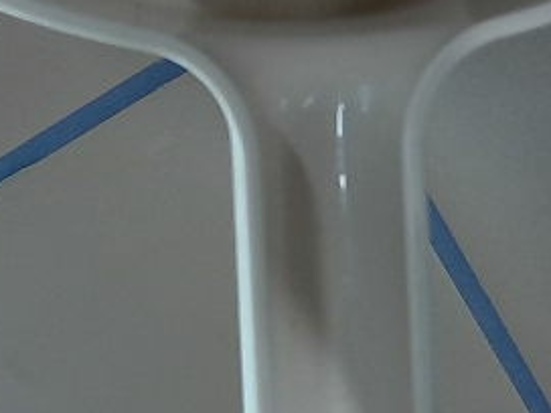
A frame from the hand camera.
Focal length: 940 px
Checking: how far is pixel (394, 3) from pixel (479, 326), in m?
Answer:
The distance is about 0.253 m.
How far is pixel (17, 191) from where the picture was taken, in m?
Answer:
Close to 0.407 m.
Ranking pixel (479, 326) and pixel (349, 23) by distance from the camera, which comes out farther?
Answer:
Pixel (479, 326) sits farther back.
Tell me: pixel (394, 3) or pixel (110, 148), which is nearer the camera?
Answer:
I'd say pixel (394, 3).
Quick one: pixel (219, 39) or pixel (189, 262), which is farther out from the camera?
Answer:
Pixel (189, 262).
